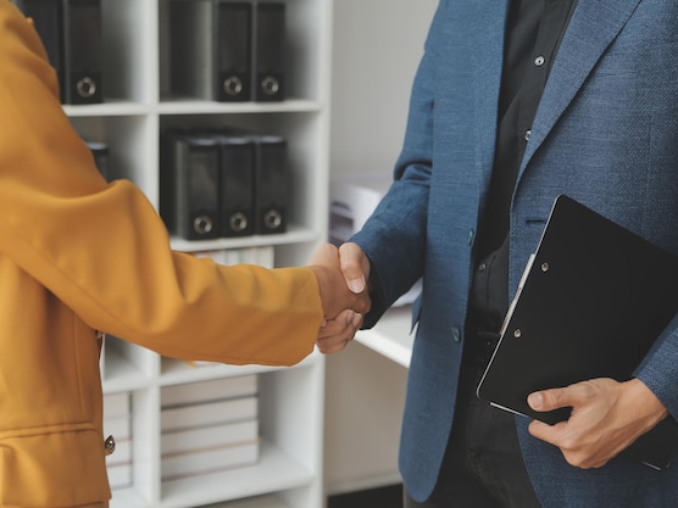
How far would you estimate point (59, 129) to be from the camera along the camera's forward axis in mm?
1231

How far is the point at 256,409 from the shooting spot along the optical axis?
10.4ft

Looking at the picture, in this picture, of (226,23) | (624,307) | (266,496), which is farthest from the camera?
(266,496)

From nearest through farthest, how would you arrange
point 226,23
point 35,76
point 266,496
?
1. point 35,76
2. point 226,23
3. point 266,496

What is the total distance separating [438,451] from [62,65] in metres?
1.45

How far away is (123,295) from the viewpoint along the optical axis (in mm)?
1290

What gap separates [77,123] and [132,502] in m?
1.06

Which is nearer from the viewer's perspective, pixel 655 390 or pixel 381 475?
pixel 655 390

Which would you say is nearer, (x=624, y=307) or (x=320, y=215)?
(x=624, y=307)

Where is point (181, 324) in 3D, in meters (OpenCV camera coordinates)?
(-0.20, 0.09, 1.33)

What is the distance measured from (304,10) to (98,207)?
1.78m

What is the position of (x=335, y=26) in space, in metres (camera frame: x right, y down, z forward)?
(-0.01, -0.71, 3.30)

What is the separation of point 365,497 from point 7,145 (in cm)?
268

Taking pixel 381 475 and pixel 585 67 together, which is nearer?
pixel 585 67

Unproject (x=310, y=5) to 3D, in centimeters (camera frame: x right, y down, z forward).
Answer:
(-8, -68, 290)

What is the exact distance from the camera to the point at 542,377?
1.44 m

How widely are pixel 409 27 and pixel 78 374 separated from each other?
93.6 inches

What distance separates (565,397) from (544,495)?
0.60ft

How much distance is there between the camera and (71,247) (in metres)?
1.25

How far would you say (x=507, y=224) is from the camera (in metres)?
1.56

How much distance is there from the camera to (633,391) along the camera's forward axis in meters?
1.37

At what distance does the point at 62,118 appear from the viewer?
1.25 m

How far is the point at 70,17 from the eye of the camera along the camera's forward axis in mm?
2540
